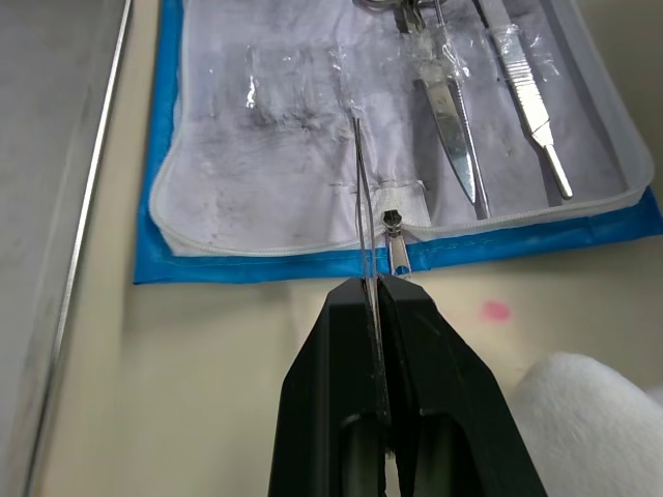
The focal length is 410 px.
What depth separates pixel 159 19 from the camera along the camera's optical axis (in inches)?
7.30

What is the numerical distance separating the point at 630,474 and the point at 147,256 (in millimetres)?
142

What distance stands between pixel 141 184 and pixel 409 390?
5.24 inches

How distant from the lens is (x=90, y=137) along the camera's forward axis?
0.536 feet

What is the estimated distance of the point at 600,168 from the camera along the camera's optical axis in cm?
14.7

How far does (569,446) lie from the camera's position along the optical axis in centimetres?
9.4

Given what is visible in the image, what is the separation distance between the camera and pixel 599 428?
9.3cm

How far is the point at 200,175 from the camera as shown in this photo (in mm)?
144

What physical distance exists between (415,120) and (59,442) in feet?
0.534

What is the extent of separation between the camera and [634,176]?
0.144 m

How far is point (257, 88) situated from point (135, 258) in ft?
0.261

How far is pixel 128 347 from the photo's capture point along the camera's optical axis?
0.135m

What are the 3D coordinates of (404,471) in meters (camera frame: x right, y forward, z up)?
(0.012, 0.066, -0.036)

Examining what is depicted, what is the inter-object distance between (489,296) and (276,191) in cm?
8.2

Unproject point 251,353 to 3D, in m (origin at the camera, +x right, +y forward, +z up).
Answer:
(-0.026, 0.133, -0.034)

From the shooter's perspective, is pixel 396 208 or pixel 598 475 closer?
pixel 598 475

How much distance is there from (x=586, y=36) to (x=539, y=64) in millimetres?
21

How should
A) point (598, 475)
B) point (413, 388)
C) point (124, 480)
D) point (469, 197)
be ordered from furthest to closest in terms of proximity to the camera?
point (469, 197) > point (124, 480) > point (598, 475) > point (413, 388)

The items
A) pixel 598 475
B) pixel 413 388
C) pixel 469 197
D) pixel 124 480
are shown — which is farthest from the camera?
pixel 469 197

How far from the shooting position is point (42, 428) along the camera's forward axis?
0.416ft

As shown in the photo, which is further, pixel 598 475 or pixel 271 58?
pixel 271 58

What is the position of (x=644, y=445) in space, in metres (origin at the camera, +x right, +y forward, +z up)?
(0.068, 0.089, -0.043)

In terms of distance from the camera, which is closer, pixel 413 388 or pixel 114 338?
pixel 413 388
